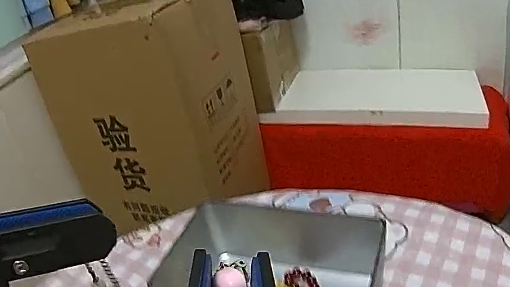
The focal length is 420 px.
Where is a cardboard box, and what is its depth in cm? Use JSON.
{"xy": [145, 90], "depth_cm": 86.2}
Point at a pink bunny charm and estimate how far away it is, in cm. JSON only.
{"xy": [230, 285], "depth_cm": 12.3}
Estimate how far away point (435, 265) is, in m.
0.298
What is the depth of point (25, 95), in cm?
99.0
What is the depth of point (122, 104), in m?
0.912
